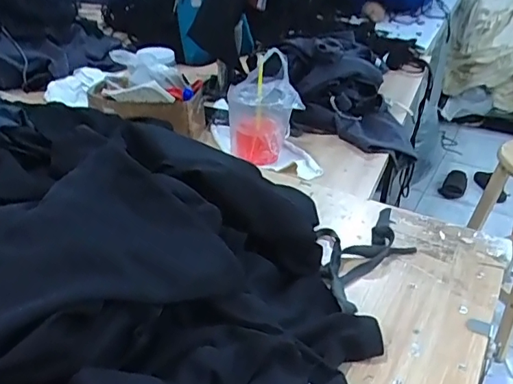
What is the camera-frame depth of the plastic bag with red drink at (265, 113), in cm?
103.0
